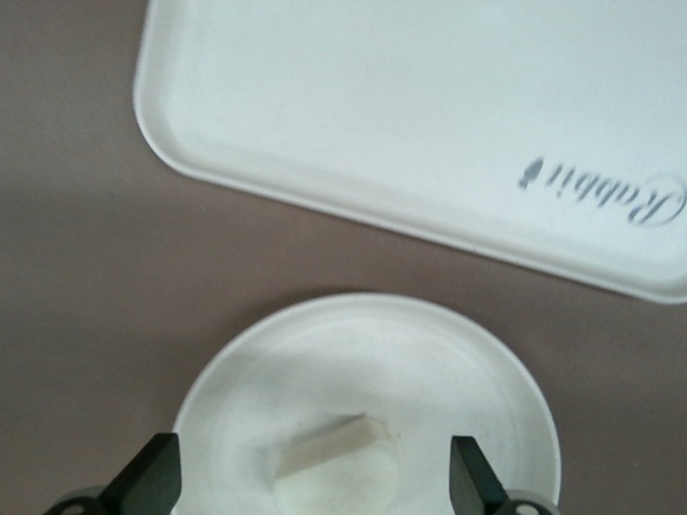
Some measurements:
how far till the fingertips are even with the plate at (235, 379)
Roughly is fine.

Roughly 3 in ahead of the tips.

By how much should the gripper move forward to bring its tips level with the pale half-moon bun at (339, 483)? Roughly is fine.

The pale half-moon bun at (339, 483) is 2 in ahead.

Which direction and how far sideways to align the fingertips with the plate at (235, 379)? Roughly is fine.

2 in left to line up with the plate at (235, 379).

Which vertical way does the arm shift, in its camera's picture, to aim straight at the plate at (235, 379)?

It's up.

